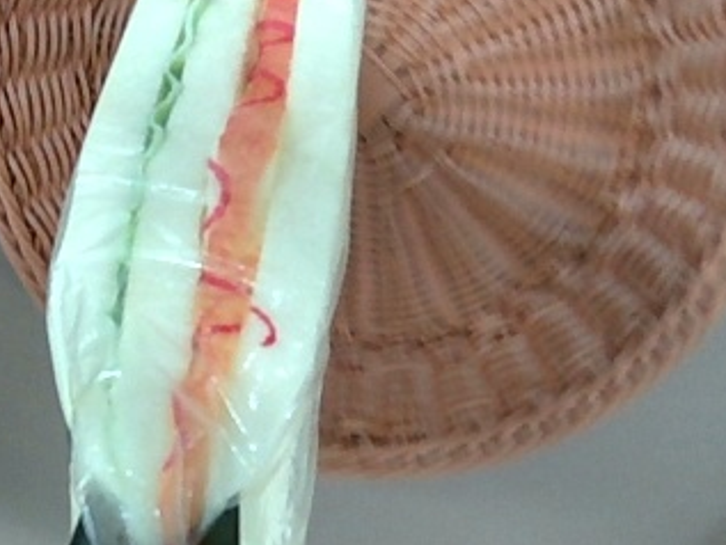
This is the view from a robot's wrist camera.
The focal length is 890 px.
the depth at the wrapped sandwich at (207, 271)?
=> About 15.0 centimetres.
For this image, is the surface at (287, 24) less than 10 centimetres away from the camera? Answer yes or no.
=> No.
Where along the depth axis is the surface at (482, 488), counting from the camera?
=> About 42.8 centimetres.
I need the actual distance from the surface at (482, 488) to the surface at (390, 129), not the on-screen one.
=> About 17.8 centimetres.
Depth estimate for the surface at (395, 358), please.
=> About 38.4 centimetres.
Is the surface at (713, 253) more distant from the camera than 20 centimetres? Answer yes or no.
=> Yes.
